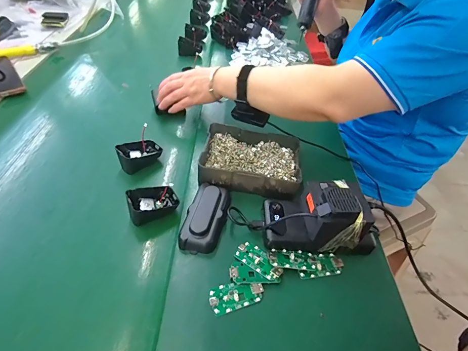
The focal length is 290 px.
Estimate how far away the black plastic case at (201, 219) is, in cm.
41.1
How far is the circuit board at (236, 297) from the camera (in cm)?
34.8
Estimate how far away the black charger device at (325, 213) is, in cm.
40.0
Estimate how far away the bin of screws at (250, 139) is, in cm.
49.1
